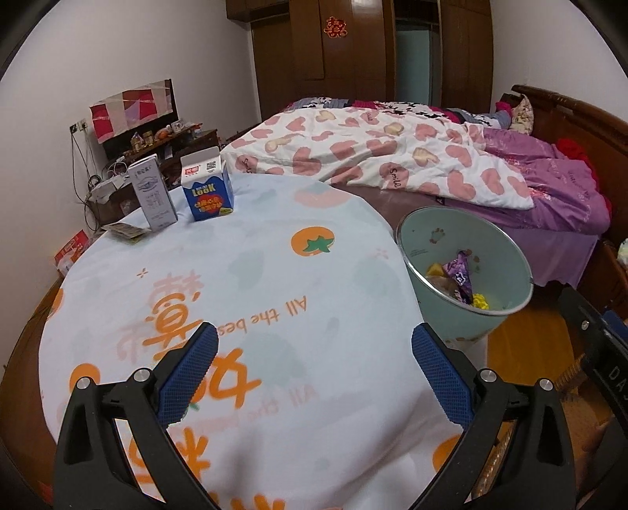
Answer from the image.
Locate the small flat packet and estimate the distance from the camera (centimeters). <126, 232>, 34.5 centimeters
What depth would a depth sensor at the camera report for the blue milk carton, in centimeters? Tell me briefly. 35.5 centimeters.
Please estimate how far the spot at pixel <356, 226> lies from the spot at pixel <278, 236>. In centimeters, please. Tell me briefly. Straight line: 10.4 centimeters.
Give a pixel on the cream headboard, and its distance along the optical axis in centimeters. I don't see the cream headboard anywhere in the frame.
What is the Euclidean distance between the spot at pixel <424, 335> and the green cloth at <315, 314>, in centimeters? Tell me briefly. No green cloth in view, so I can't say.
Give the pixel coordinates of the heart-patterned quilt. <373, 153>
